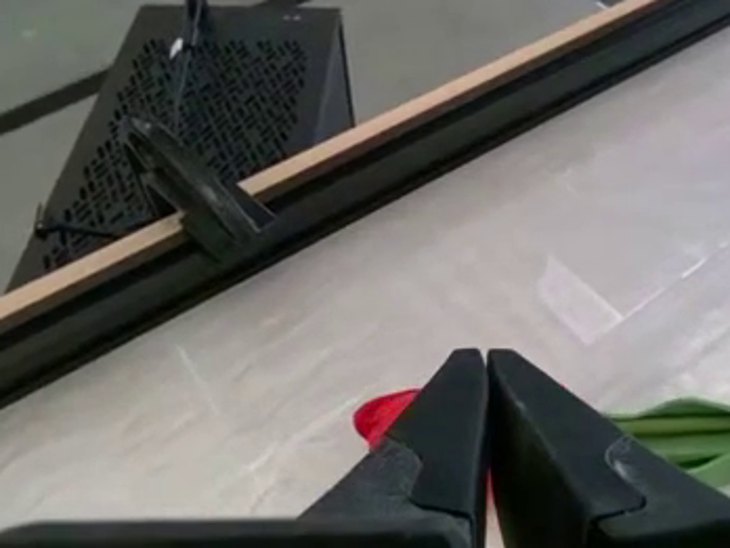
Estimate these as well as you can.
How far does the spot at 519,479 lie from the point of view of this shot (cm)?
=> I'd say 7.9 cm.
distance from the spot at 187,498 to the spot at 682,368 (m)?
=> roughly 0.158 m
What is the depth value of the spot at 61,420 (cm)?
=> I'd estimate 22.5 cm.
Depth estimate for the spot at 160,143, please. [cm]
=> Estimated at 23.3 cm.
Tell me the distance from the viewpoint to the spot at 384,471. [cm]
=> The spot at 384,471 sits about 6.7 cm away.
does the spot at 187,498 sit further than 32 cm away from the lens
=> no
